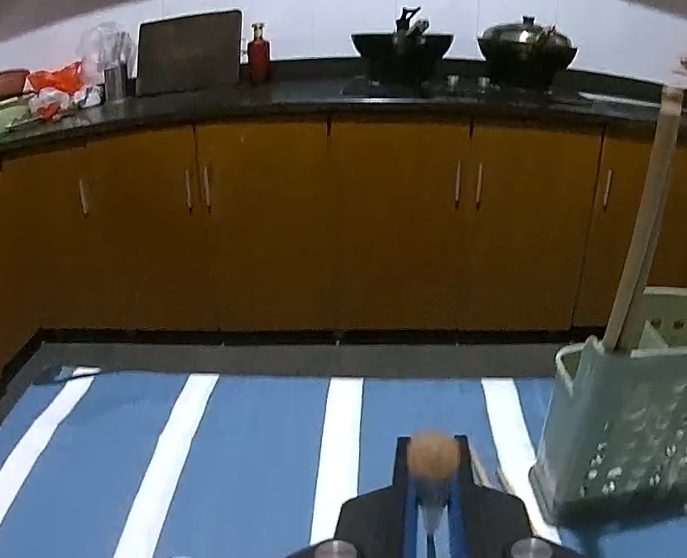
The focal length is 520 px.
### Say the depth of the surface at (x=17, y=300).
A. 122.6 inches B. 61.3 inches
B

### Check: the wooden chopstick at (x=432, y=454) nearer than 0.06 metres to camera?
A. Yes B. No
B

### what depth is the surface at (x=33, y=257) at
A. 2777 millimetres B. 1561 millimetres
B

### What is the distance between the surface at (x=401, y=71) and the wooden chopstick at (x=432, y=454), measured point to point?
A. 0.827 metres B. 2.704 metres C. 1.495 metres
C

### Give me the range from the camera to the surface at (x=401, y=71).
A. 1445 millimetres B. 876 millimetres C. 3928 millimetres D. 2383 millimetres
A

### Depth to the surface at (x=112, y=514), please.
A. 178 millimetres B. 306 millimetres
B

